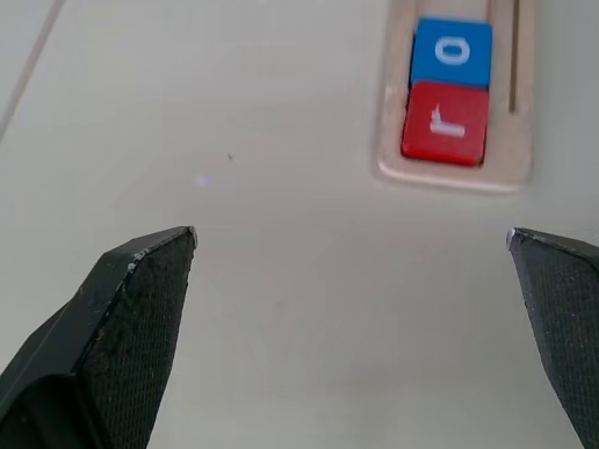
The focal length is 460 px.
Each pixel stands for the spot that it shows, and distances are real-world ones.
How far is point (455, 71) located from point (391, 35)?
0.104 feet

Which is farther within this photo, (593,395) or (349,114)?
(349,114)

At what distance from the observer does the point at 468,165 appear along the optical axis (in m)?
0.17

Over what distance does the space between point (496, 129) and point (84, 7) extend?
193 millimetres

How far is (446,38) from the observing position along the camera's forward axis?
175mm

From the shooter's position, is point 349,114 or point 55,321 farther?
point 349,114

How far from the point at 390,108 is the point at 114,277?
0.436ft

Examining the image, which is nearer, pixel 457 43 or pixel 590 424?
pixel 590 424

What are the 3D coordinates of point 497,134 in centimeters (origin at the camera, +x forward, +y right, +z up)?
(16.9, 7.4, 3.4)

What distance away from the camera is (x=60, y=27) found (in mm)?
210

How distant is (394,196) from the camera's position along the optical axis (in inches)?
6.75

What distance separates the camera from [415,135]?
0.544ft

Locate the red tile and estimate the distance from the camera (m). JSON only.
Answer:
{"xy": [444, 124], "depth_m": 0.166}

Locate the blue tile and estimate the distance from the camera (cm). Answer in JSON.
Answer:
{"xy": [450, 52], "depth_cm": 17.3}

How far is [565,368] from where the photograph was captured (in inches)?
3.14

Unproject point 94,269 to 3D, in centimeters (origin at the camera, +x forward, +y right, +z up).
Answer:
(7.3, -3.2, -0.7)

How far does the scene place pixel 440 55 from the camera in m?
0.17

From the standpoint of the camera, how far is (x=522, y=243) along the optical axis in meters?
0.09
